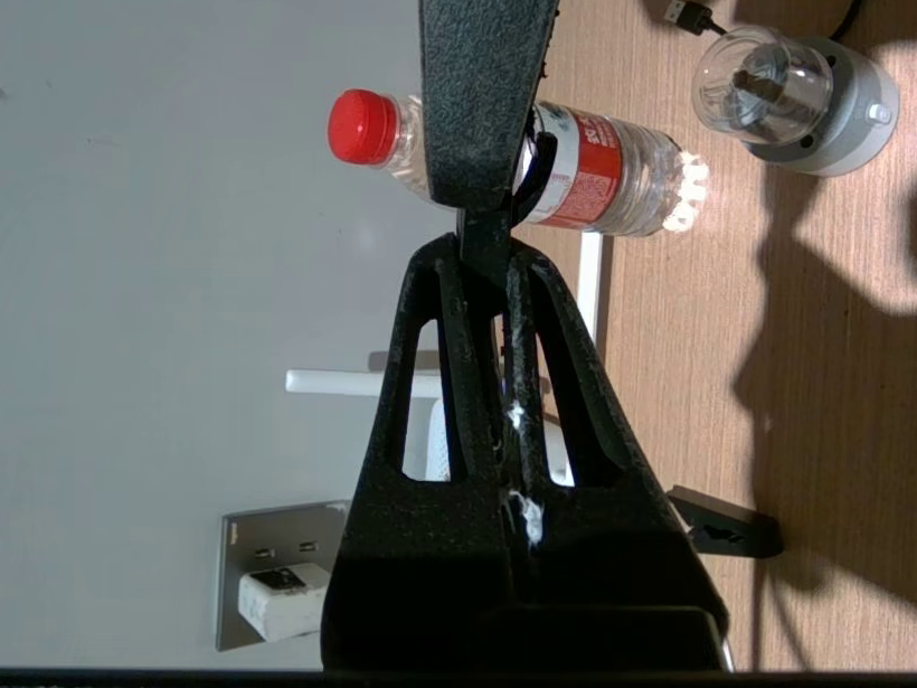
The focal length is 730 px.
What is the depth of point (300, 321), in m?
0.52
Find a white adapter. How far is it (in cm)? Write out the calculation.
Location: (284, 591)
Opposite edges: (279, 567), (291, 636)
Span in pixels = sqrt((291 - 279)^2 + (636 - 567)^2) = 70 px
Actual span ≈ 4.5 cm
Depth = focal length * actual span / span in pixels = 730 * 4.5 / 70 = 46.9 cm
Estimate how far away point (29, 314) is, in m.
0.43
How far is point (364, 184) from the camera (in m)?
0.54
